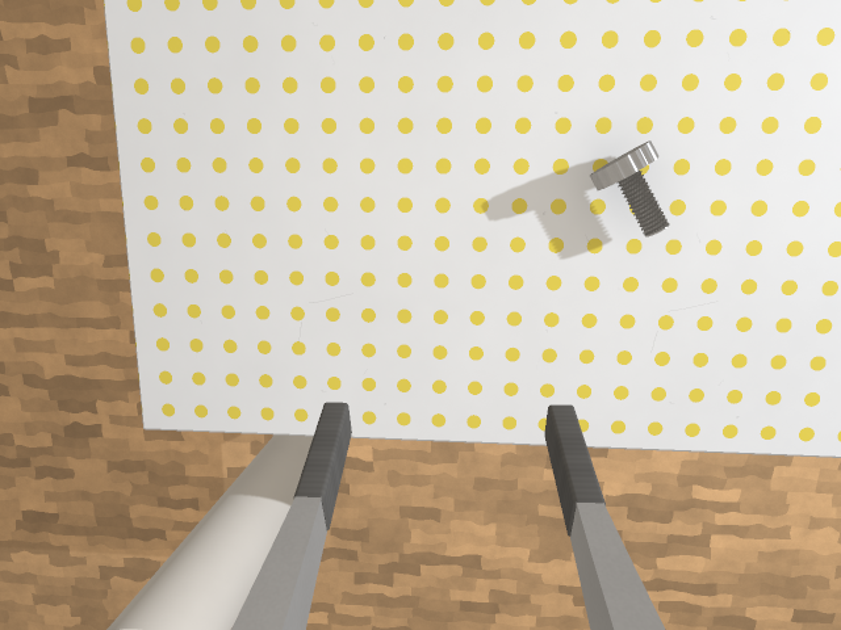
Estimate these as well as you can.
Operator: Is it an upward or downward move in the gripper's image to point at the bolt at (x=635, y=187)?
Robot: up
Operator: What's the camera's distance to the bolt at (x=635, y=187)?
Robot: 303 millimeters
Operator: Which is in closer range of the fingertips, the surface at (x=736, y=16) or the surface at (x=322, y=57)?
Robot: the surface at (x=322, y=57)
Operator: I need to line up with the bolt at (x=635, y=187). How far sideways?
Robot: right by 112 millimeters
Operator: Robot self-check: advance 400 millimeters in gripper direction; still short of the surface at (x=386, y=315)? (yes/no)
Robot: no
